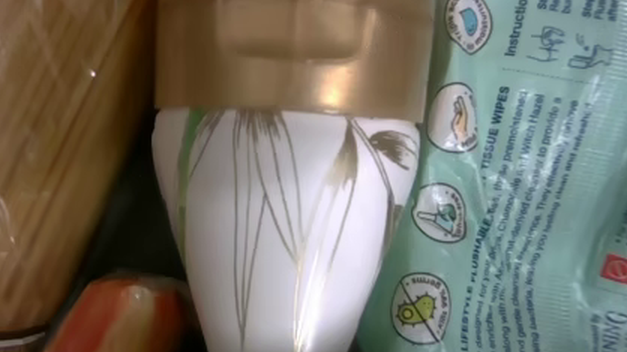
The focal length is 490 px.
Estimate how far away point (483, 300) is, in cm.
8.8
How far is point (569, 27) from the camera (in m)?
0.085
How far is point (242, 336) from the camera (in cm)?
6.5
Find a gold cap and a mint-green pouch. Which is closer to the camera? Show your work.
Gold cap: at (296, 2), depth: about 6.4 cm
Mint-green pouch: at (525, 337), depth: about 8.9 cm
Depths: 6.4 < 8.9
Closer to the camera: gold cap
